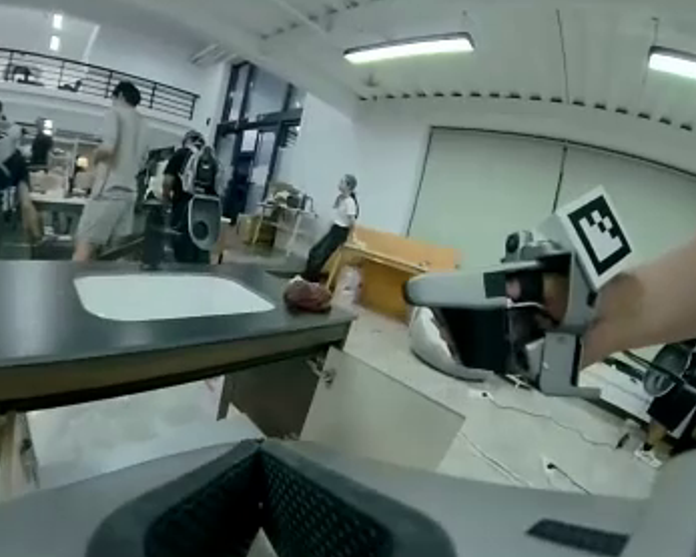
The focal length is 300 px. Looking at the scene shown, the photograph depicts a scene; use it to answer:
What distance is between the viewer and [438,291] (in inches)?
9.80

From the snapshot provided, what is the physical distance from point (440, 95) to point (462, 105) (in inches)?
12.66

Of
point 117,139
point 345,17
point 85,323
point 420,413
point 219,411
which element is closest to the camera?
point 85,323

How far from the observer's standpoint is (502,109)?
11.334 feet

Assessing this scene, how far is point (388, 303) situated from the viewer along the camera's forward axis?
3744 mm

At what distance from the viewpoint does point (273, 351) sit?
0.614 metres

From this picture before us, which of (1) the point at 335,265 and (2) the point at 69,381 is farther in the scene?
(1) the point at 335,265

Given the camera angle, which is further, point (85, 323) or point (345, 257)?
point (345, 257)

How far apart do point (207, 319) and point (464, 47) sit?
2.729 metres

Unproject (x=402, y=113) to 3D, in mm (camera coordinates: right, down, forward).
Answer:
(868, -2343, 4168)

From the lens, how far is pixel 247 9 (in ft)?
7.449

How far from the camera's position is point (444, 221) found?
13.125ft

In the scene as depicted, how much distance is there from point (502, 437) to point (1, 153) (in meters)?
3.695

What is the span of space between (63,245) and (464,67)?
4244 mm

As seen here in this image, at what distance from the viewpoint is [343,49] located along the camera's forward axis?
2909 millimetres

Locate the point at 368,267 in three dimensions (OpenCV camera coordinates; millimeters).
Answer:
(250, -137, 3818)

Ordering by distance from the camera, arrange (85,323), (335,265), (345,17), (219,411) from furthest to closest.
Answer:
(335,265) → (345,17) → (219,411) → (85,323)

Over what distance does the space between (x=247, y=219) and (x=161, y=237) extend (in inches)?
158.73

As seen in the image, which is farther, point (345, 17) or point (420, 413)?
point (345, 17)

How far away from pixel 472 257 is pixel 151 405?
373.3 cm

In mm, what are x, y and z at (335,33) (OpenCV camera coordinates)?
(34, -2460, 2605)

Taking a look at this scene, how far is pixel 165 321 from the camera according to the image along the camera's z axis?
17.96 inches

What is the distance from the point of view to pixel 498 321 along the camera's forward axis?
0.884 ft
